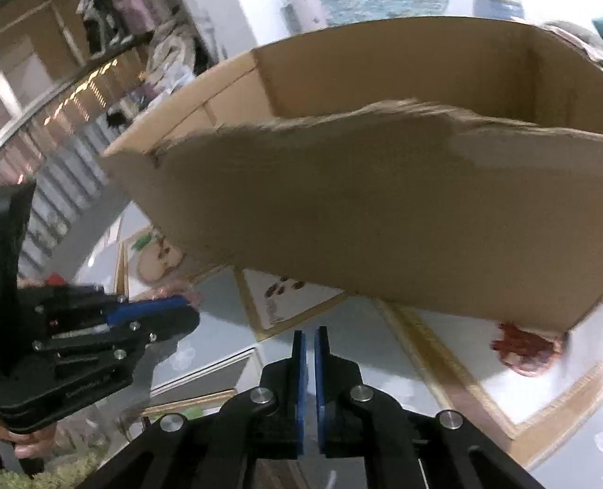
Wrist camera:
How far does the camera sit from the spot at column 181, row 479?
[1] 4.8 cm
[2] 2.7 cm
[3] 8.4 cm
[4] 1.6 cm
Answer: 1
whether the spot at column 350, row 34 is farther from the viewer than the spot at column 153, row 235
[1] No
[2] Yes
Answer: 1
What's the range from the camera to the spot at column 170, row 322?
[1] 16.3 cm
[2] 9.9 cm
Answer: 1
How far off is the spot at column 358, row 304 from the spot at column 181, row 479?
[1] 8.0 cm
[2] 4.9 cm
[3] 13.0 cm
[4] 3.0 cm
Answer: 3
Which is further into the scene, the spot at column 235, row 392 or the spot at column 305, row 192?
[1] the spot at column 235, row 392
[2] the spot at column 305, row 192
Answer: 1
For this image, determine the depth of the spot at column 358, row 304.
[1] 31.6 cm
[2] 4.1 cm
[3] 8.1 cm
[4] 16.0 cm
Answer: 4
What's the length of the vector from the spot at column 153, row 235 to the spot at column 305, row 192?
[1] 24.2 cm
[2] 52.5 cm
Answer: 1
